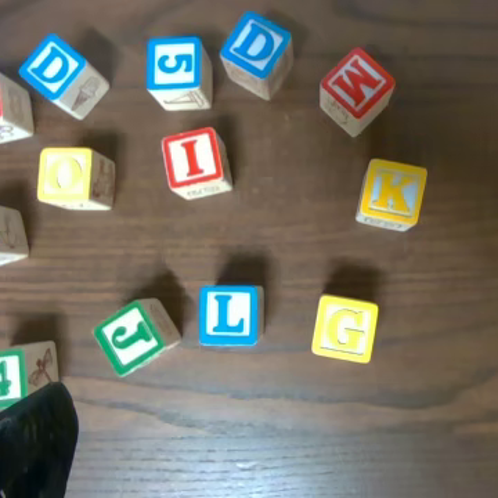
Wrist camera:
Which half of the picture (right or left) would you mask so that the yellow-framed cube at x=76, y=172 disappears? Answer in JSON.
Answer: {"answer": "left"}
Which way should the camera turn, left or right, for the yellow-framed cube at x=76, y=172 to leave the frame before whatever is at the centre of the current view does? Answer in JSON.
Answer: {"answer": "right"}
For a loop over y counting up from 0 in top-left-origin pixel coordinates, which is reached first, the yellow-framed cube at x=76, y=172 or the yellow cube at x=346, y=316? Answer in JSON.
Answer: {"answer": "the yellow-framed cube"}
